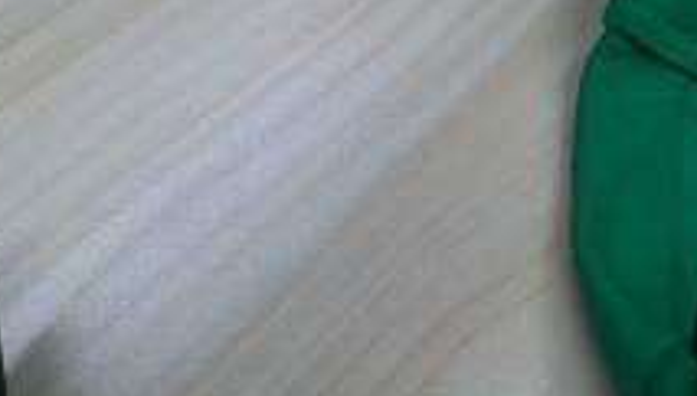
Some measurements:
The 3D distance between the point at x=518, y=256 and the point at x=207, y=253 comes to 5cm.
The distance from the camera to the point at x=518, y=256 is 11cm.
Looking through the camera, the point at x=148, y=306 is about 10cm away.
